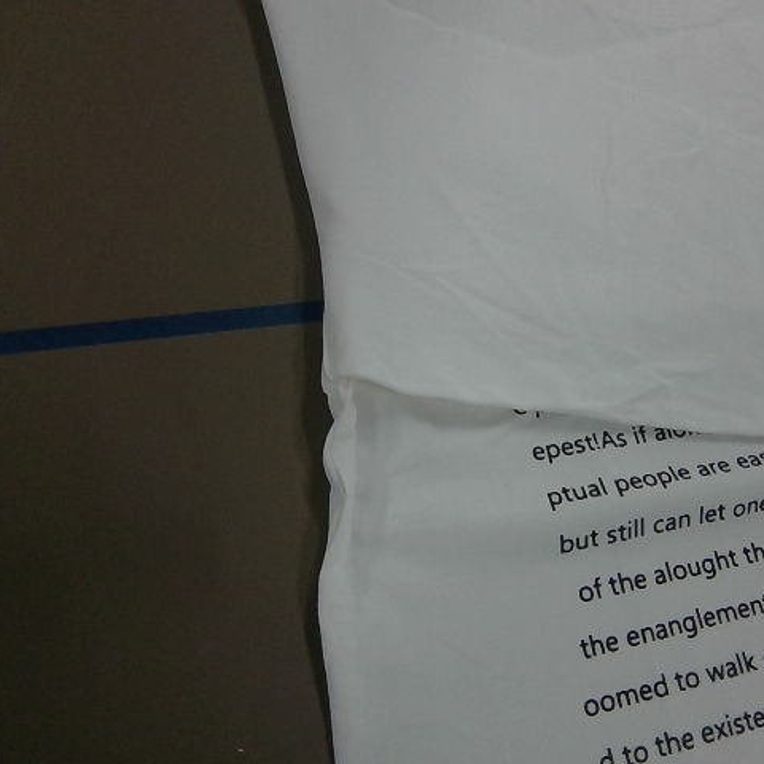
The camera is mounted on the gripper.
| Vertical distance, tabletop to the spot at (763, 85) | 0.0 cm. |
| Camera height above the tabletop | 31.6 cm. |
